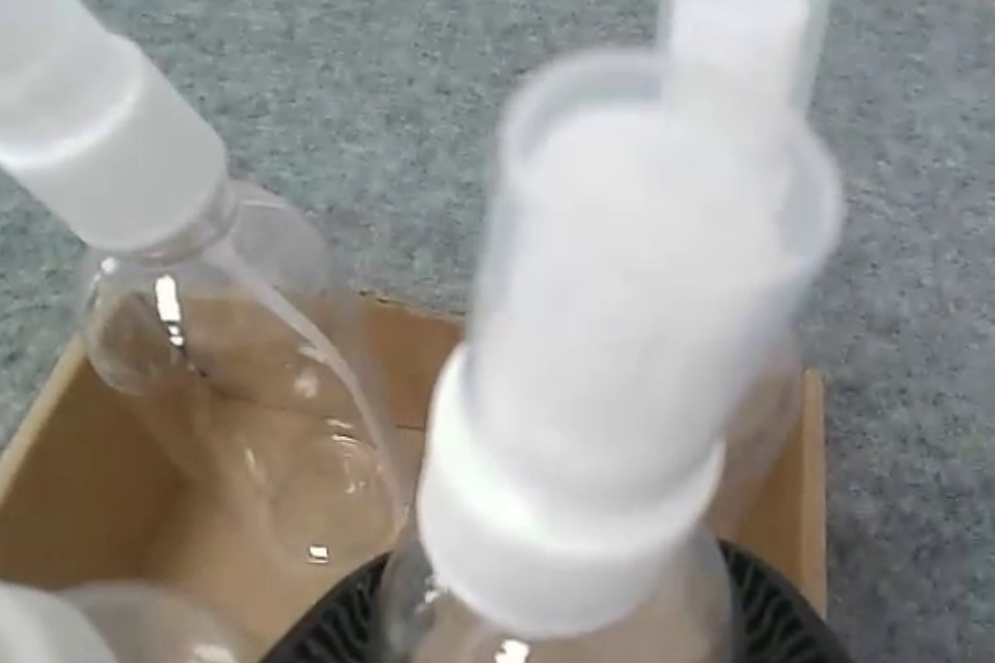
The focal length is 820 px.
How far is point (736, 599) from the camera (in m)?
0.111
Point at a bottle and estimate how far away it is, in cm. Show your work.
Location: (219, 309)
Endpoints: (87, 350), (266, 193)
Size in pixels = √((266 − 87)² + (350 − 193)²) = 238 px
Real size ≈ 3.9 cm
Depth = focal length × real size / size in pixels = 820 × 3.9 / 238 = 13.4 cm
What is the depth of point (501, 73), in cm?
33.7
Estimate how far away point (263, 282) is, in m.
0.133
